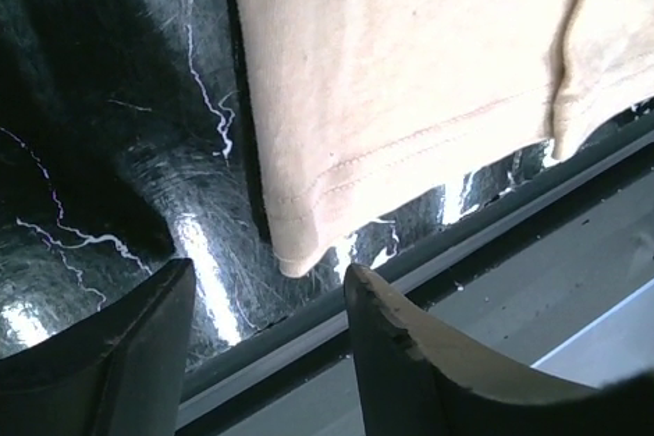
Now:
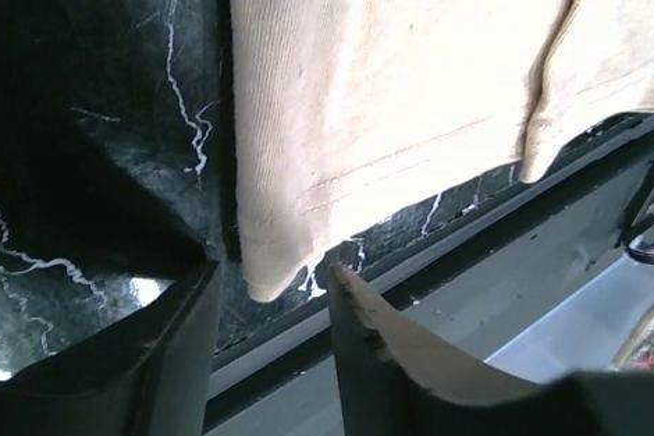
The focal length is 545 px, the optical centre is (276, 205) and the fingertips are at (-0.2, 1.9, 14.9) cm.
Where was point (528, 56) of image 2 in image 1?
[545, 35]
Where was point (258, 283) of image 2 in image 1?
[287, 258]
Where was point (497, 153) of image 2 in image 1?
[525, 134]
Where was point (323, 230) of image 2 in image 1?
[347, 208]
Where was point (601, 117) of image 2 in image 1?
[647, 95]
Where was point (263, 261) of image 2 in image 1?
[288, 236]
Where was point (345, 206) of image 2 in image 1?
[368, 186]
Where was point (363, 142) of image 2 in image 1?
[380, 124]
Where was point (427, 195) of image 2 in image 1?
[455, 176]
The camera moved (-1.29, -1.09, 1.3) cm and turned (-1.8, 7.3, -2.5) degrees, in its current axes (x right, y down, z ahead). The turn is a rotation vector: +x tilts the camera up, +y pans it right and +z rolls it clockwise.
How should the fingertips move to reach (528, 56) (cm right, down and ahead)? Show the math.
In image 1: (545, 35)
Lens distortion: small
Corrected for the turn = (545, 35) rotated by (1.8, -7.3, 2.5) degrees = (473, 36)
Parallax in x = 473 - 528 = -55 px
Pixels from centre = 473 - 276 = 197 px
Depth = (focal length · move right - pixels from centre · move ahead) / parallax = (545 · (-1.29) - 197 · 1.3) / (-55) = (-703.05 - 256.1) / (-55) = -959.15 / (-55) = 17.4 cm
Right of the camera = (x - centre x) · depth / focal length = (528 - 276) · 17.4 / 545 = 8.0 cm
Down from the camera = (y - centre y) · depth / focal length = (56 - 205) · 17.4 / 545 = -4.8 cm
Offset = (right, down, depth) - fingertips = (8.0, -4.8, 17.4) - (-0.2, 1.9, 14.9) = (8.2, -6.7, 2.5) cm
Between the fingers? no
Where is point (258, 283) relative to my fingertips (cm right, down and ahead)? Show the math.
In image 1: (287, 258)
Lens distortion: small
Corrected for the turn = (287, 258) rotated by (1.8, -7.3, 2.5) degrees = (215, 240)
Parallax in x = 215 - 258 = -43 px
Pixels from centre = 215 - 276 = -61 px
Depth = (focal length · move right - pixels from centre · move ahead) / parallax = (545 · (-1.29) - (-61) · 1.3) / (-43) = (-703.05 - (-79.3)) / (-43) = -623.75 / (-43) = 14.5 cm
Right of the camera = (x - centre x) · depth / focal length = (258 - 276) · 14.5 / 545 = -0.5 cm
Down from the camera = (y - centre y) · depth / focal length = (283 - 205) · 14.5 / 545 = 2.1 cm
Offset = (right, down, depth) - fingertips = (-0.5, 2.1, 14.5) - (-0.2, 1.9, 14.9) = (-0.3, 0.2, -0.4) cm
Between the fingers? yes
